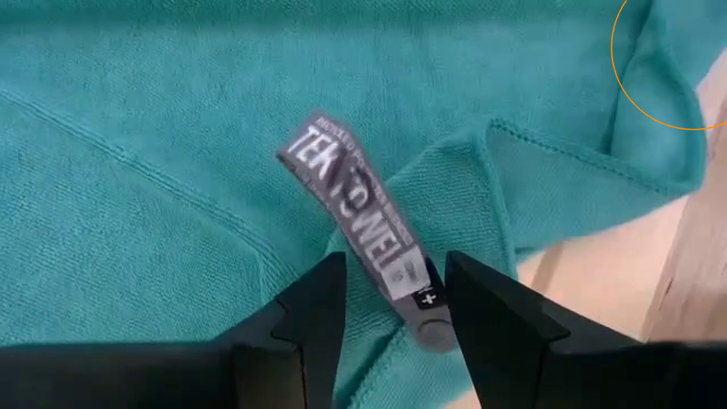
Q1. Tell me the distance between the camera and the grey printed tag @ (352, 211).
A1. Somewhere near 10.6 centimeters.

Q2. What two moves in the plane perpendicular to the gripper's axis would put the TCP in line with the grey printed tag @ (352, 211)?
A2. Needs 1.4 centimeters to the left and 1.8 centimeters up to point at the grey printed tag @ (352, 211).

